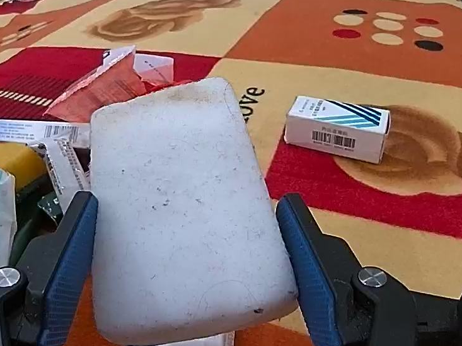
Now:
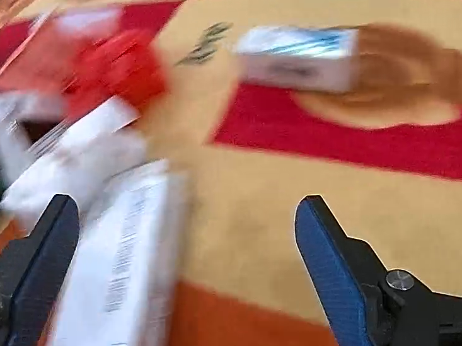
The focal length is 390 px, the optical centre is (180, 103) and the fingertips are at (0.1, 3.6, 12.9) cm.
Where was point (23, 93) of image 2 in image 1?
[79, 119]
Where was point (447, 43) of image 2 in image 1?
[460, 128]
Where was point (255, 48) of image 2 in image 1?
[302, 116]
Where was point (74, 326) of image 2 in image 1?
out of view
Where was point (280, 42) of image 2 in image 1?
[324, 113]
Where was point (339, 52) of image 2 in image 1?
[373, 128]
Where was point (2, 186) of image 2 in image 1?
[58, 208]
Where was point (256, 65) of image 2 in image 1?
[301, 130]
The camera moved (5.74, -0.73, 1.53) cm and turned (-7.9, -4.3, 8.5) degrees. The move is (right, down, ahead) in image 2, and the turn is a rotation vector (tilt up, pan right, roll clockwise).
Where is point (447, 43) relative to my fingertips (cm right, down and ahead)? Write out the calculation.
Same point in image 1: (460, 128)
Lens distortion: too large to triangulate
Depth by eye ≈ 22.7 cm
Right of the camera ≈ 19.0 cm
Down from the camera ≈ -4.3 cm
Offset = (right, down, depth) − fingertips = (19.0, -4.3, 22.7) − (0.1, 3.6, 12.9) = (18.9, -7.9, 9.8) cm
Is that point where the fingertips would close? no
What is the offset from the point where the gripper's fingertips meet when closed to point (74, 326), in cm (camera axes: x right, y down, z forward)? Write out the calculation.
Same point in image 1: out of view, so can't triangulate
Depth by eye ≈ 14.3 cm
Right of the camera ≈ -4.5 cm
Down from the camera ≈ 9.6 cm
Offset = (right, down, depth) − fingertips = (-4.5, 9.6, 14.3) − (0.1, 3.6, 12.9) = (-4.6, 6.0, 1.4) cm
Is that point where the fingertips would close? no
